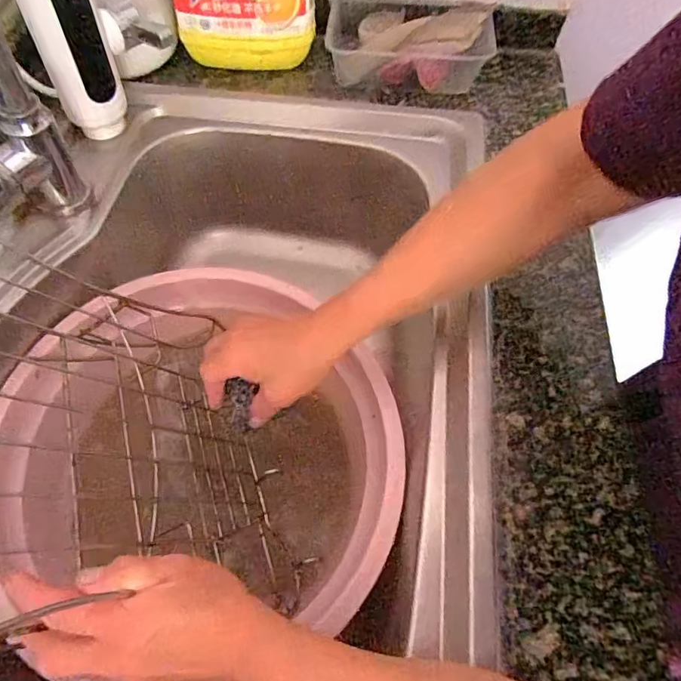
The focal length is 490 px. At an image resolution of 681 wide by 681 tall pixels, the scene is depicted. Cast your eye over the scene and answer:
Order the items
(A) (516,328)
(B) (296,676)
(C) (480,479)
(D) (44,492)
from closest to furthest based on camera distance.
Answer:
(B) (296,676), (C) (480,479), (A) (516,328), (D) (44,492)

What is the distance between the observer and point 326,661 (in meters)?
0.248

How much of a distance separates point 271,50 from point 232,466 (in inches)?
16.93

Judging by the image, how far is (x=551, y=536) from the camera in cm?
31.1

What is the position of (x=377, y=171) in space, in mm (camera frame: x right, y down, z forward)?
(37, -180, 521)

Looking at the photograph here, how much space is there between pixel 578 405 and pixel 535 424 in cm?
3.5

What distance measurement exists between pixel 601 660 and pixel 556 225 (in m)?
0.248

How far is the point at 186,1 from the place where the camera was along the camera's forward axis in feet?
1.525

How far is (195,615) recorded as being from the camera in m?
0.253

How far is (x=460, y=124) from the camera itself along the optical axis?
0.501 m

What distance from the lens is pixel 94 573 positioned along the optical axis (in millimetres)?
259

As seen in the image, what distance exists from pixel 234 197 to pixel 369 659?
48.3cm

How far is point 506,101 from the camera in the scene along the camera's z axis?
0.523 metres

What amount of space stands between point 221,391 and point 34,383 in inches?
7.22

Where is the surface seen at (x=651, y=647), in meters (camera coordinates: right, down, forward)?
(0.165, 0.165, 0.284)

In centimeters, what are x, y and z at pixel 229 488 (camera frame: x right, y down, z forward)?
(-10.1, 13.4, 43.2)

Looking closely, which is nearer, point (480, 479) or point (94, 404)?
point (480, 479)

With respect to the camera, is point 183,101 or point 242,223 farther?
point 242,223

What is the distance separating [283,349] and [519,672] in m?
0.229

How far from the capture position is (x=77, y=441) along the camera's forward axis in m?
0.466

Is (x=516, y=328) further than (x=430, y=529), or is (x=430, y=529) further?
(x=516, y=328)

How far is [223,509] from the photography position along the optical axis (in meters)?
0.423

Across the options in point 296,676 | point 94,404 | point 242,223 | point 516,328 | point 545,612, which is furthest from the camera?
point 242,223
